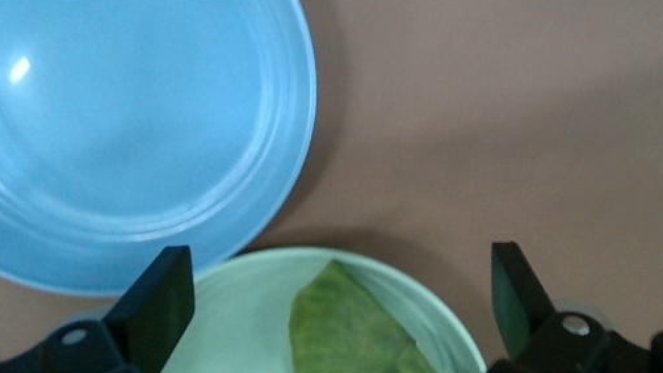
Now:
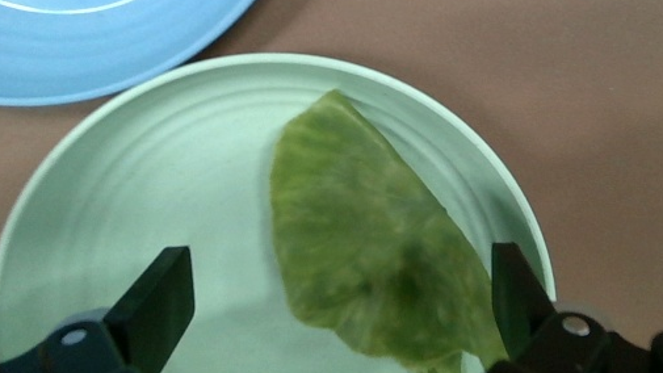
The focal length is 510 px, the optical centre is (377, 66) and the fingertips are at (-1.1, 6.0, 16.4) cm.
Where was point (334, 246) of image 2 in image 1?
[336, 371]
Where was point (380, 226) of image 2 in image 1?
[368, 357]
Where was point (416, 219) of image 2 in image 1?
[394, 351]
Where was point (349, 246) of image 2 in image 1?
[347, 371]
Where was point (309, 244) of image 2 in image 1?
[318, 370]
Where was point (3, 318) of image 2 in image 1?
out of view
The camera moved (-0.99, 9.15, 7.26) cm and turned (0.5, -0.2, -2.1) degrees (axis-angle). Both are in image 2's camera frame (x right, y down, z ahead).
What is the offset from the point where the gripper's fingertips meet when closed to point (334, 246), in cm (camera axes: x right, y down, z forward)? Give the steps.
Match in image 1: (336, 371)
Lens distortion: small
Without the rotation = (336, 371) rotated by (-0.5, 0.2, 2.1) degrees = (326, 375)
Shift in y = 375 - 246 = 129 px
Pixels from centre = 375 - 66 = 309 px
Depth = (focal length × move down - pixels from centre × move ahead) / shift = (510 × 9.15 - 309 × 7.26) / 129 = (4666.5 - 2243.34) / 129 = 2423.16 / 129 = 18.8 cm
Right of the camera = (x - centre x) × depth / focal length = (334 - 377) × 18.8 / 510 = -1.6 cm
Down from the camera = (y - centre y) × depth / focal length = (246 - 66) × 18.8 / 510 = 6.6 cm
From the fingertips = (right, down, depth) - fingertips = (-1.6, 6.6, 18.8) - (-1.1, 6.0, 16.4) = (-0.5, 0.6, 2.4) cm
Would the fingertips close on that exact spot? no
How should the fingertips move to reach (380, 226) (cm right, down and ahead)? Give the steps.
Match in image 1: (368, 357)
Lens distortion: small
Without the rotation = (368, 357) rotated by (-0.5, 0.2, 2.1) degrees = (359, 362)
Shift in y = 362 - 226 = 136 px
Pixels from centre = 362 - 66 = 296 px
Depth = (focal length × move down - pixels from centre × move ahead) / shift = (510 × 9.15 - 296 × 7.26) / 136 = (4666.5 - 2148.96) / 136 = 2517.54 / 136 = 18.5 cm
Right of the camera = (x - centre x) × depth / focal length = (380 - 377) × 18.5 / 510 = 0.1 cm
Down from the camera = (y - centre y) × depth / focal length = (226 - 66) × 18.5 / 510 = 5.8 cm
From the fingertips = (right, down, depth) - fingertips = (0.1, 5.8, 18.5) - (-1.1, 6.0, 16.4) = (1.2, -0.2, 2.1) cm
Would the fingertips close on that exact spot? no
